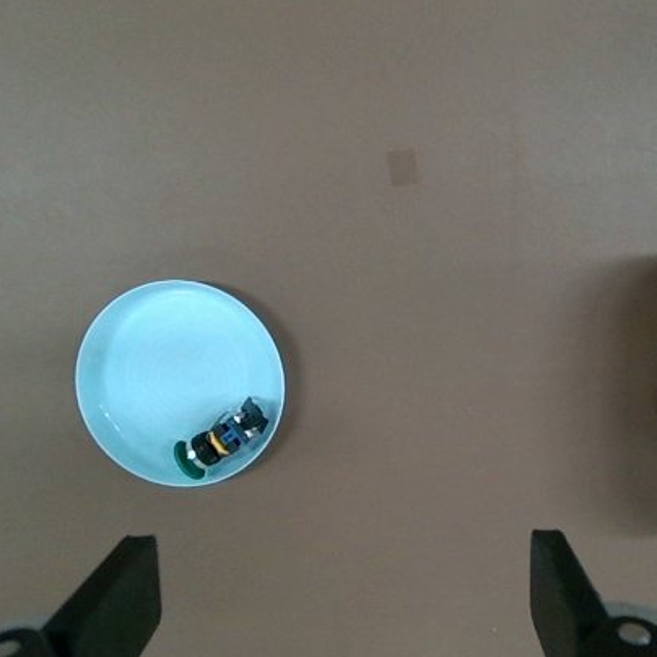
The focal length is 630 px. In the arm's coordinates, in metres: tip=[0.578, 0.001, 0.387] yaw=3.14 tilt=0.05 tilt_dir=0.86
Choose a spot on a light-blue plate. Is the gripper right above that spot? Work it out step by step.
Light-blue plate: at (156, 366)
Where the gripper would land: (391, 323)
Error right in the image ~ -0.213 m
Error up in the image ~ -0.035 m
Image right, in the arm's axes = (cos(yaw), sin(yaw)) = (cos(3.14), sin(3.14)) = (-1.000, 0.002)
Image up, in the arm's axes = (-sin(yaw), cos(yaw)) = (-0.002, -1.000)
Move = error right * image right + error up * image up = -0.213 * (-1.000, 0.002) + (-0.035) * (-0.002, -1.000) = (0.213, 0.035) m
Target = tip + move = (0.578, 0.001) + (0.213, 0.035) = (0.791, 0.036) m
Length of the move = sqrt(0.213**2 + 0.035**2) = 0.216 m
Lined up (within 0.02 m)? 0.216 >= 0.02, so no
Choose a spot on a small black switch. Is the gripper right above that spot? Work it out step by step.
Small black switch: at (225, 438)
Where the gripper would land: (391, 323)
Error right in the image ~ -0.142 m
Error up in the image ~ -0.090 m
Image right, in the arm's axes = (cos(yaw), sin(yaw)) = (cos(3.14), sin(3.14)) = (-1.000, 0.002)
Image up, in the arm's axes = (-sin(yaw), cos(yaw)) = (-0.002, -1.000)
Move = error right * image right + error up * image up = -0.142 * (-1.000, 0.002) + (-0.090) * (-0.002, -1.000) = (0.142, 0.090) m
Target = tip + move = (0.578, 0.001) + (0.142, 0.090) = (0.720, 0.091) m
Length of the move = sqrt(0.142**2 + 0.090**2) = 0.168 m
Lined up (within 0.02 m)? 0.168 >= 0.02, so no
